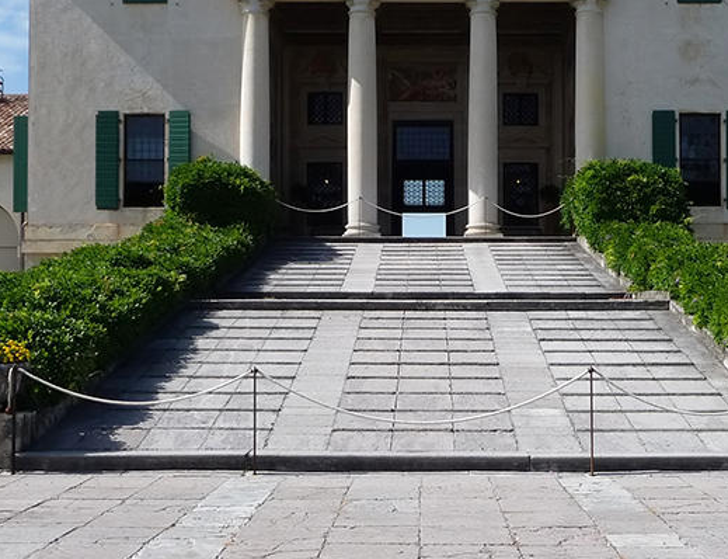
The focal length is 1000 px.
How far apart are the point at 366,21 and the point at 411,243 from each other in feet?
17.7

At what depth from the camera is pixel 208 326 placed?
15028 mm

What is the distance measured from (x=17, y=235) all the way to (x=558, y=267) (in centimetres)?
1449

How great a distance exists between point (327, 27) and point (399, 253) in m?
8.79

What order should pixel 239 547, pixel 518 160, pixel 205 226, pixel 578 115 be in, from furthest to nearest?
pixel 518 160 > pixel 578 115 > pixel 205 226 > pixel 239 547

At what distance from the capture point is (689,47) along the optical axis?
22.6 metres

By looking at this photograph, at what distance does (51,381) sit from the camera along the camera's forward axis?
36.2 ft

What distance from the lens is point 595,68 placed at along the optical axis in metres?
22.6

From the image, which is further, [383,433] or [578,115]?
[578,115]

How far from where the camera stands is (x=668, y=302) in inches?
609

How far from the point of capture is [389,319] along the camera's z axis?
50.6 feet

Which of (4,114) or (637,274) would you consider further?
(4,114)

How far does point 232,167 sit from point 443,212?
9.16 metres

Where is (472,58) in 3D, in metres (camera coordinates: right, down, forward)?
(2.48, -5.08, 22.67)

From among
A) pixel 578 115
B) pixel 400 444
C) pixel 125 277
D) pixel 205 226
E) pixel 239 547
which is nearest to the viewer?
pixel 239 547

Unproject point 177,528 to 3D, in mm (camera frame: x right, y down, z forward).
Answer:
(-1300, 1737, 7210)

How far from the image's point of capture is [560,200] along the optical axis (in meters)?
25.1

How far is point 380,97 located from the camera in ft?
91.2

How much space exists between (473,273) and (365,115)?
5.71 meters

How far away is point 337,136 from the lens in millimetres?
27479

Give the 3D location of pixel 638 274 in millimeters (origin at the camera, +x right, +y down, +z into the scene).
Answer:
(4643, -83, 16702)

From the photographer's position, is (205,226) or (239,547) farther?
(205,226)

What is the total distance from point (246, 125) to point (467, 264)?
6.52 metres
